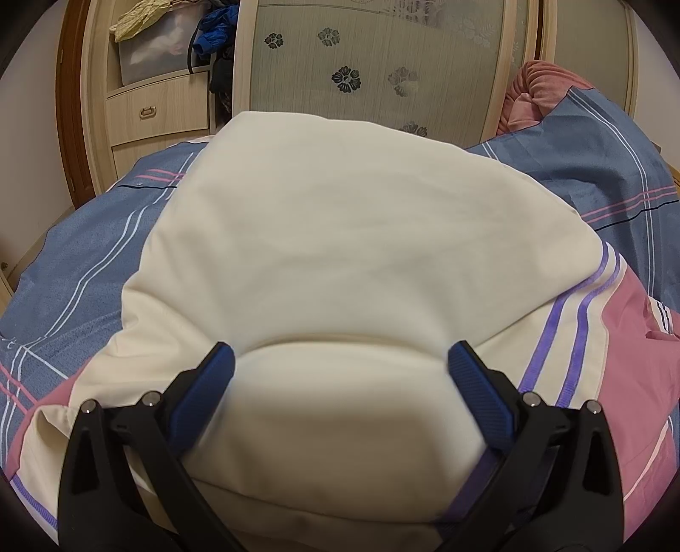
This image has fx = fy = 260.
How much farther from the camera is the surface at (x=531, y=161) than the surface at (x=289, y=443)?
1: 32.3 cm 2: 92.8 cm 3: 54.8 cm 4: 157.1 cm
1
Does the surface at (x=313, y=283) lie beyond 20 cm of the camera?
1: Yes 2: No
2
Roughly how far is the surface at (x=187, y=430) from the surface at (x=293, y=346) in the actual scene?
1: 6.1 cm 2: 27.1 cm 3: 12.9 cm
1
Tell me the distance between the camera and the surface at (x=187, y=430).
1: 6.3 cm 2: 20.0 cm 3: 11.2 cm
1
